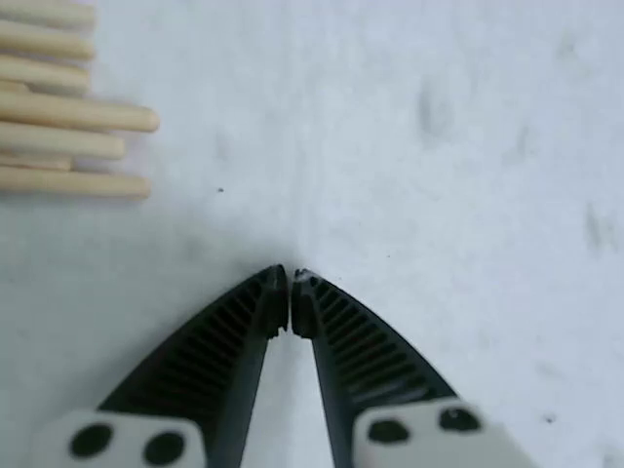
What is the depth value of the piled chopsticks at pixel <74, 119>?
approximately 109 mm
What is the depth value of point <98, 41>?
approximately 121 mm
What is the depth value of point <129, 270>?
approximately 126 mm
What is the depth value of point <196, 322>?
approximately 103 mm
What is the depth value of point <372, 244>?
approximately 154 mm
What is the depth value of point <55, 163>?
approximately 111 mm
